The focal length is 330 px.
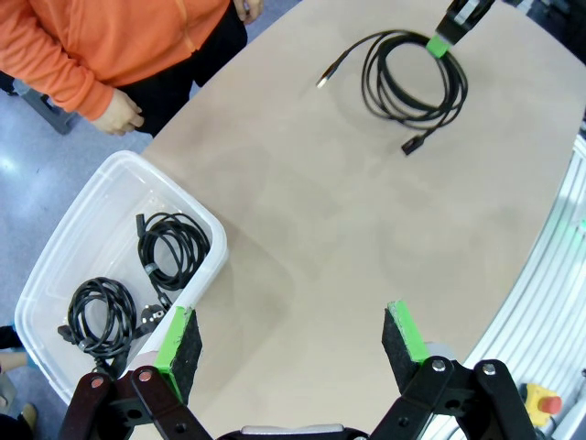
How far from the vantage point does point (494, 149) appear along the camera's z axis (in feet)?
1.54

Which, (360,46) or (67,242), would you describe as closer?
(67,242)

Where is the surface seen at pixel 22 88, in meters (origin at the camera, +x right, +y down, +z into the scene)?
(-1.348, -0.688, 1.154)

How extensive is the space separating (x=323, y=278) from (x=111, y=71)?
1.687ft

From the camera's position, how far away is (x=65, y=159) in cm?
155.0

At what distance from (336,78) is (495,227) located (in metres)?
0.35

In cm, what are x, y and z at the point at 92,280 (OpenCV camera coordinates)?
(-29.7, 8.0, 43.0)

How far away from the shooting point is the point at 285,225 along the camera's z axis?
471mm

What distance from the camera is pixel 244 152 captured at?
499 millimetres

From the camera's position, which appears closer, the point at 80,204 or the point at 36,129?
the point at 80,204

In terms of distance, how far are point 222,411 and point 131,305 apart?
20.3 cm

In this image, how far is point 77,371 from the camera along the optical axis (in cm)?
43.0

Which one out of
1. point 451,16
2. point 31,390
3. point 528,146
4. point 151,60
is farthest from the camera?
point 31,390

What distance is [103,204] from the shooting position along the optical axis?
1.374 ft

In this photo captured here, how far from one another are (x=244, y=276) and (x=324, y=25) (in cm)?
46.9

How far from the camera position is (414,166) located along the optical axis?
473 millimetres

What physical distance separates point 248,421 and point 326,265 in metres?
0.25

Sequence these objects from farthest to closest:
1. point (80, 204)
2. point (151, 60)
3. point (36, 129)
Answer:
point (36, 129) → point (151, 60) → point (80, 204)

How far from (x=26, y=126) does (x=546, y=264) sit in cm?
269.6

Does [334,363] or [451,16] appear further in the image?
[334,363]

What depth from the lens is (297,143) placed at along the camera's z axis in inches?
19.49

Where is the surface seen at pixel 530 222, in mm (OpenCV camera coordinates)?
(385, -6, 440)

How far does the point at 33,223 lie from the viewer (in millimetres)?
1495
